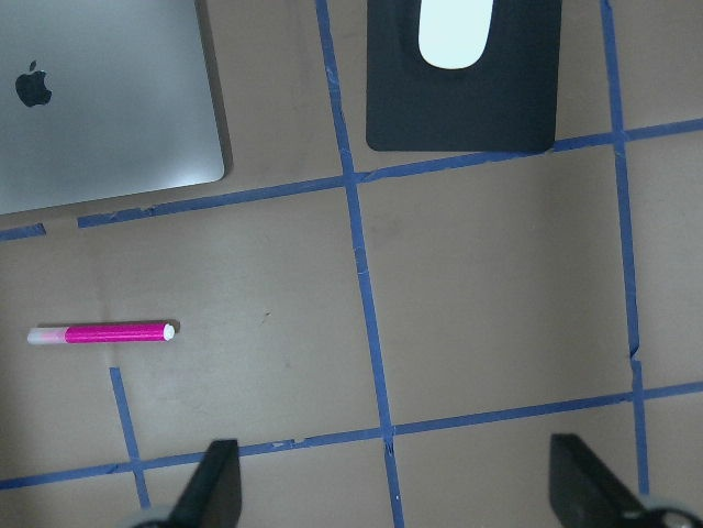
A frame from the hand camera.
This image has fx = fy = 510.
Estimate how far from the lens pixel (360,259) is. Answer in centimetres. 46.4
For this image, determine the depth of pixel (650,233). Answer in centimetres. 45.7
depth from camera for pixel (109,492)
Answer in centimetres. 49.9
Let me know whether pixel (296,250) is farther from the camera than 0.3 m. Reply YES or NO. YES
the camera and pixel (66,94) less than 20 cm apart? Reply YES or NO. NO
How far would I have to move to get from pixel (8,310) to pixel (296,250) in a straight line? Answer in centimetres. 27.8
